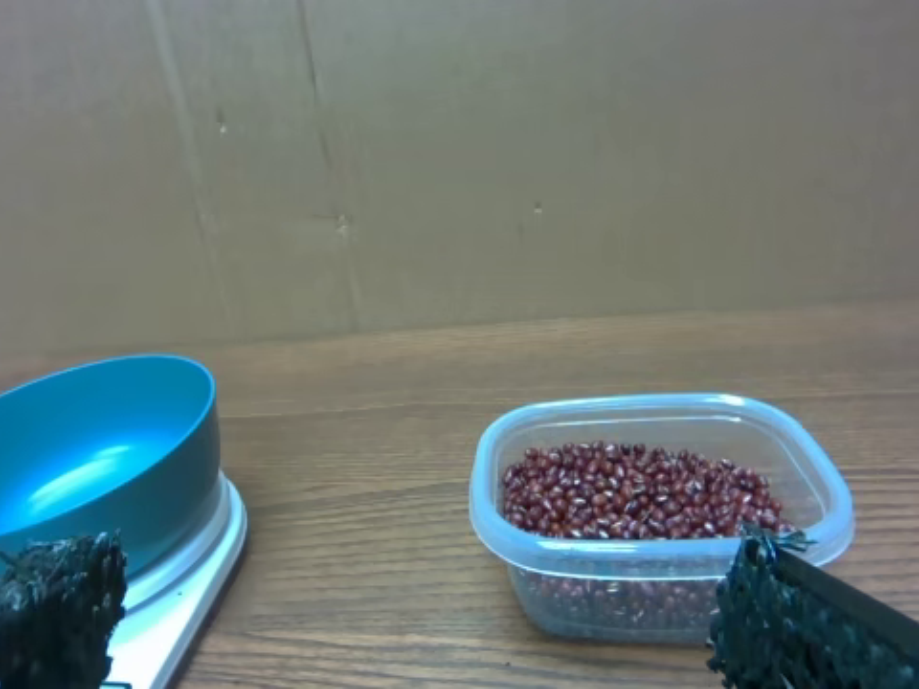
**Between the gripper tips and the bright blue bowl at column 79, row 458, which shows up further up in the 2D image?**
the bright blue bowl at column 79, row 458

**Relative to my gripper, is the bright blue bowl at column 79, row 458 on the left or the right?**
left

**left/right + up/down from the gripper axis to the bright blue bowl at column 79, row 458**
0.227 m left / 0.163 m down

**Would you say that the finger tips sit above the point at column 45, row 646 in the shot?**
yes

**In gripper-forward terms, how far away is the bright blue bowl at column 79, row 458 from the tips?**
0.257 m

